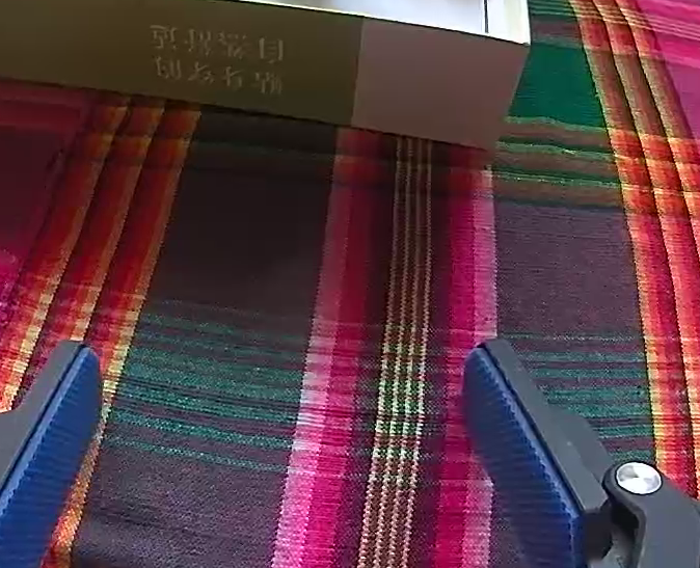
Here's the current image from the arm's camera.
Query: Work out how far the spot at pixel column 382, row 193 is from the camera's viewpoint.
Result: 0.151 meters
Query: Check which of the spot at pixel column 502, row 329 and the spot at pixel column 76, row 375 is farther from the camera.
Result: The spot at pixel column 502, row 329
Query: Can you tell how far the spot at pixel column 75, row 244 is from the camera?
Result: 0.137 meters
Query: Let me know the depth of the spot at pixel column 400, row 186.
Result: 0.152 meters
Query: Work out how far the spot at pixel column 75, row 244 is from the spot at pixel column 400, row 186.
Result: 0.078 meters
